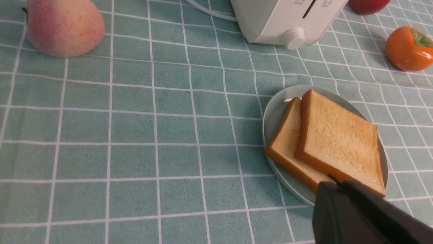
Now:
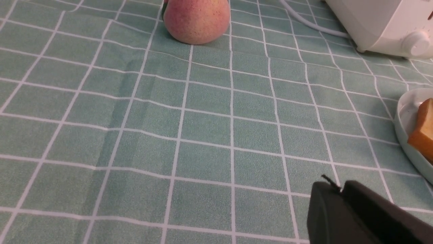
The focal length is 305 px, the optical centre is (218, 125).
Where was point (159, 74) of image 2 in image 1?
[28, 105]
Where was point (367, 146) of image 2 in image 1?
[234, 153]
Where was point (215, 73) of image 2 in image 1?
[93, 91]
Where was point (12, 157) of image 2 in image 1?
out of view
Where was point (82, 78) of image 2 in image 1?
out of view
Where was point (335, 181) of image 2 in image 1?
[201, 195]
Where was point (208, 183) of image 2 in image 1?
[80, 227]
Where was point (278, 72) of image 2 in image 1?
[162, 79]
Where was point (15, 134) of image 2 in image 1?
out of view
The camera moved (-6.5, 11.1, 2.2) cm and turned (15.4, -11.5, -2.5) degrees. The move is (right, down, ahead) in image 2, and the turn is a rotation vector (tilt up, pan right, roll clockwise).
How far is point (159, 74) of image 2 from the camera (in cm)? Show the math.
In image 1: (28, 105)
Lens distortion: small
Without the rotation = (28, 105) rotated by (-15.4, 11.5, 2.5) degrees = (102, 180)
Parallax in y = 180 - 74 = 106 px
Pixels from centre = 180 - 125 = 55 px
Depth = (focal length * move down - pixels from centre * move ahead) / parallax = (305 * 11.1 - 55 * 2.2) / 106 = (3385.5 - 121) / 106 = 3264.5 / 106 = 30.8 cm
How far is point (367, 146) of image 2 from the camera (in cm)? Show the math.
In image 1: (234, 153)
Lens distortion: small
Without the rotation = (234, 153) rotated by (-15.4, 11.5, 2.5) degrees = (297, 245)
Parallax in y = 245 - 146 = 99 px
Pixels from centre = 245 - 125 = 120 px
Depth = (focal length * move down - pixels from centre * move ahead) / parallax = (305 * 11.1 - 120 * 2.2) / 99 = (3385.5 - 264) / 99 = 3121.5 / 99 = 31.5 cm
